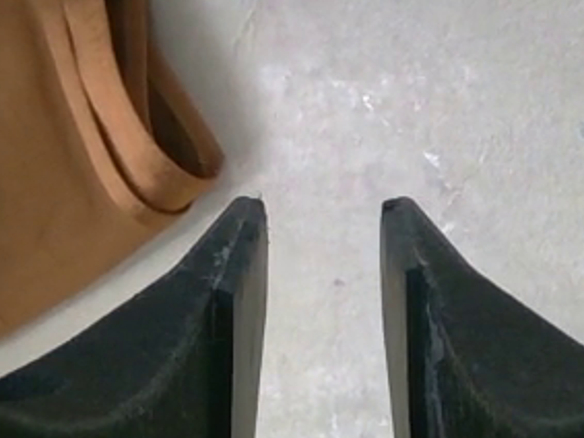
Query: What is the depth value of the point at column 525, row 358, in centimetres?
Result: 8.2 cm
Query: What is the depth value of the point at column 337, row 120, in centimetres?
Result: 28.3 cm
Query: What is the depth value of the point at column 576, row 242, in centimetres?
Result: 25.5 cm
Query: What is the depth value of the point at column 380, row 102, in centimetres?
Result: 27.5 cm
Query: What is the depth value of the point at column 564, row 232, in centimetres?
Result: 25.6 cm
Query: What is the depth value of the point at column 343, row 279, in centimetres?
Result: 29.4 cm
